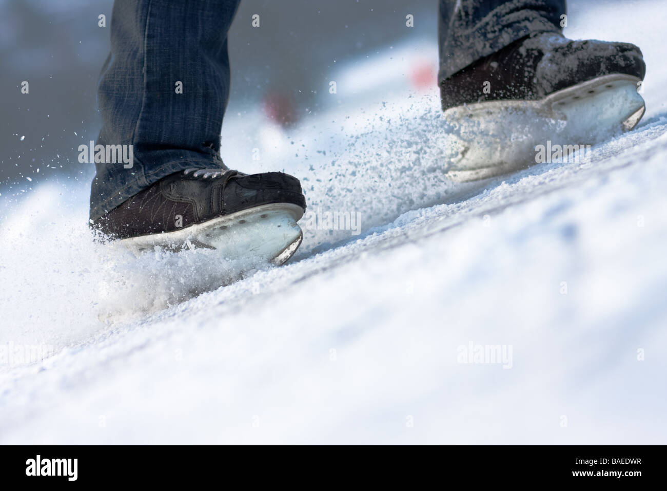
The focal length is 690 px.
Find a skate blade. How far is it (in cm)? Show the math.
Position in the image: (538, 124)
Edge pixels: (452, 152), (640, 96)
Span in pixels = √((640 − 452)² + (152 − 96)²) = 196 px
Physical span ≈ 27.2 cm
Depth = focal length × physical span ÷ span in pixels = 690 × 27.2 ÷ 196 = 95.8 cm
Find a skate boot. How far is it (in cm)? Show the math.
Position in the image: (213, 214)
Edge pixels: (91, 224), (303, 210)
Span in pixels = √((303 − 91)² + (224 − 210)²) = 212 px
Physical span ≈ 25.8 cm
Depth = focal length × physical span ÷ span in pixels = 690 × 25.8 ÷ 212 = 84.0 cm
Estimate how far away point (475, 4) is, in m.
0.994
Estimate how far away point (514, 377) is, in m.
0.442
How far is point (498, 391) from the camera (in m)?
0.441
